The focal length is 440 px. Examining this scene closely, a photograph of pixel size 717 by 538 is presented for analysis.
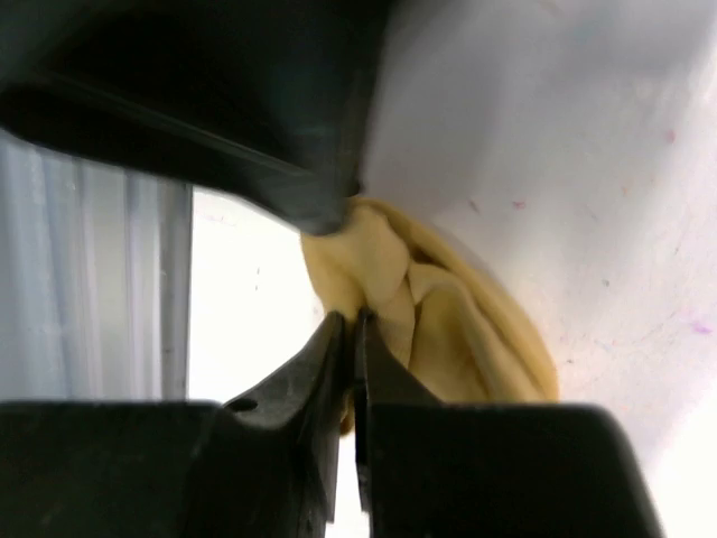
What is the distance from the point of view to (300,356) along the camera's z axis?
0.332 feet

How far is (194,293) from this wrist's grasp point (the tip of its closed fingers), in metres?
0.08

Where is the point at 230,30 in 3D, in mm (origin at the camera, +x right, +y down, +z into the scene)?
(-19, -32, 60)

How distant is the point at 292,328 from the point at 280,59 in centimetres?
13.1

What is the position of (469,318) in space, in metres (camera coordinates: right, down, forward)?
(0.030, 0.016, 0.131)

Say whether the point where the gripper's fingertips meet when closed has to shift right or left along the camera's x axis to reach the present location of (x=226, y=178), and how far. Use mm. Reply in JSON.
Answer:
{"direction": "left", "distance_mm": 25}

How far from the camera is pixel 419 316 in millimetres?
141

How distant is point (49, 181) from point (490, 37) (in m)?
0.20

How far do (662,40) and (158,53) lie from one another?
0.403 feet

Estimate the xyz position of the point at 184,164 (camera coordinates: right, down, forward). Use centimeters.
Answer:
(-3.7, -2.1, 8.9)

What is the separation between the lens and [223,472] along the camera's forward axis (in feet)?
0.11

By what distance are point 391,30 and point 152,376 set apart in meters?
0.19

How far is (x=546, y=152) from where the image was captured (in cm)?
13.1

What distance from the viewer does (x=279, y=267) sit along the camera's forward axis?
0.574 feet

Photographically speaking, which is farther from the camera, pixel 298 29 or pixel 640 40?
pixel 640 40

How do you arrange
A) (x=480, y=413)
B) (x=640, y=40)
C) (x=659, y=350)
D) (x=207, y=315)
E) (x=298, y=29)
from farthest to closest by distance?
(x=207, y=315)
(x=659, y=350)
(x=640, y=40)
(x=298, y=29)
(x=480, y=413)

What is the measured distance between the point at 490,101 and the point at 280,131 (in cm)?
7.9

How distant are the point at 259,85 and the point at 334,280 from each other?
78mm

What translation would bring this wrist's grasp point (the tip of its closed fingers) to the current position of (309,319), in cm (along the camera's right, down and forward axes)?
(-1.8, 0.3, 2.8)

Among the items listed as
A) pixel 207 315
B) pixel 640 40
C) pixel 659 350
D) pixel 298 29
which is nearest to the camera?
pixel 298 29

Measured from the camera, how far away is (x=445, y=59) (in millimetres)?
133

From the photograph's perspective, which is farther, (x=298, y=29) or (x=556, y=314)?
(x=556, y=314)

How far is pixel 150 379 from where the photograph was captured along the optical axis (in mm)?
218

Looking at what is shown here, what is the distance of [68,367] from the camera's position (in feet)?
0.77

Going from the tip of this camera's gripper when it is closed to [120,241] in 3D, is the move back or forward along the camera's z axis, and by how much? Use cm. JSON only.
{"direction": "forward", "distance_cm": 4.8}

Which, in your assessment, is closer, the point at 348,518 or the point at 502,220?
the point at 348,518

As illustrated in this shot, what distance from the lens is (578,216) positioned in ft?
0.44
